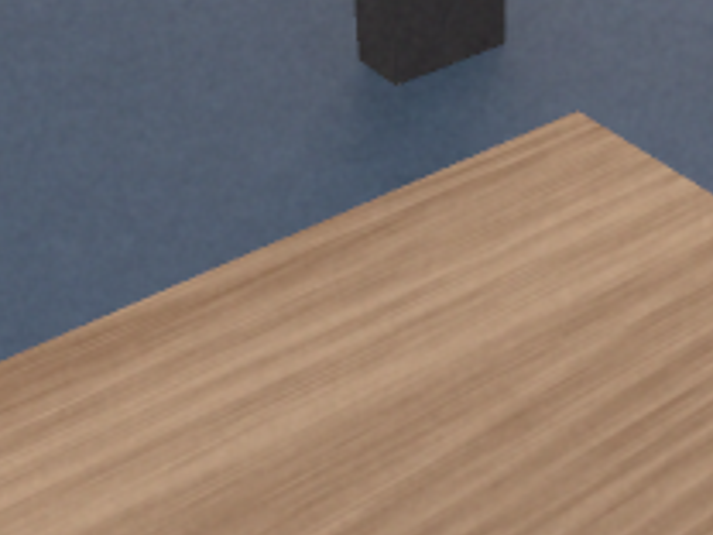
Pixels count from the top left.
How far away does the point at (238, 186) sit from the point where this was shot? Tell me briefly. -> Maybe 1.70 metres.
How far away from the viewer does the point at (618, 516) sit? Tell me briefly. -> 0.21 metres or so.
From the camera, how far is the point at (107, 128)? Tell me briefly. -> Approximately 1.84 metres.
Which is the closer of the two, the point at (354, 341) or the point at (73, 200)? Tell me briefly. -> The point at (354, 341), by the look of it.
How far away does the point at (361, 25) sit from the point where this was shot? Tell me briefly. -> Its depth is about 1.90 metres.
